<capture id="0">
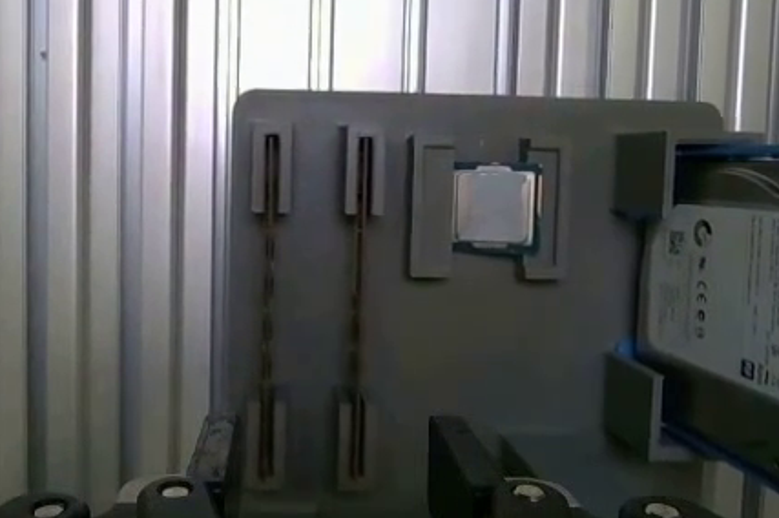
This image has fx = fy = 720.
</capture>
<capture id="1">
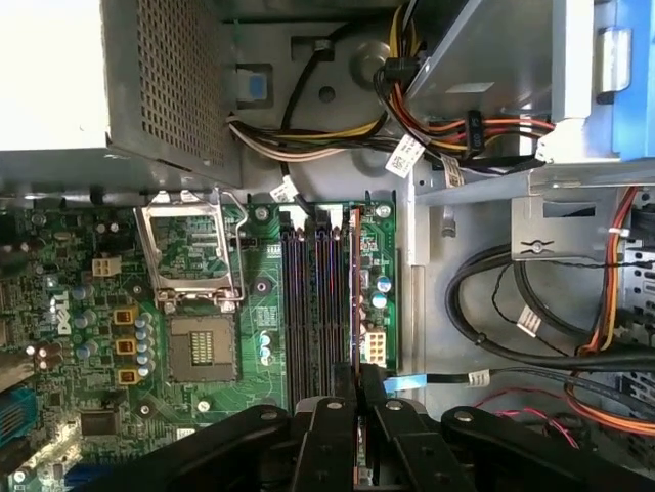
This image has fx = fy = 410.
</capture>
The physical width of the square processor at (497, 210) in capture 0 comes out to 32 mm.
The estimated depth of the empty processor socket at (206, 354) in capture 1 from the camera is 245 mm.
